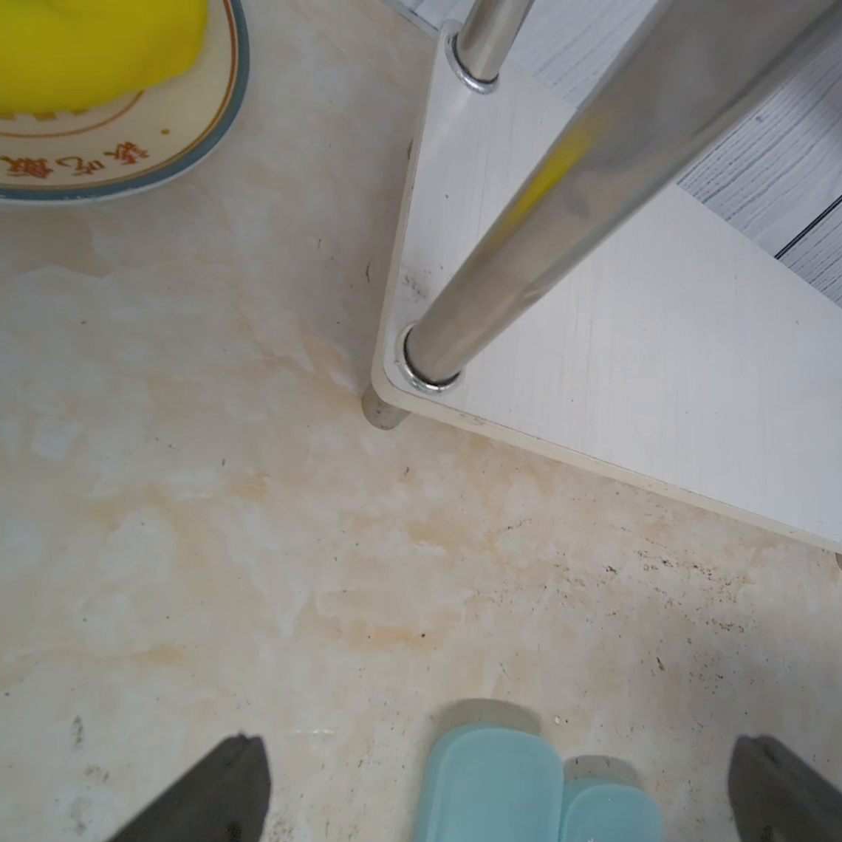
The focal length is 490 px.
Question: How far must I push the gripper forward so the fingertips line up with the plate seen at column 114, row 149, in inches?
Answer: 7.2 inches

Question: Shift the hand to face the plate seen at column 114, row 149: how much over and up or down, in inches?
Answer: Left 6.2 inches, up 4.2 inches

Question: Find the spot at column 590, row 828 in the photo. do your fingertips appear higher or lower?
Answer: Higher

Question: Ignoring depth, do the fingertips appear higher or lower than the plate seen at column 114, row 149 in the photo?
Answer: Lower

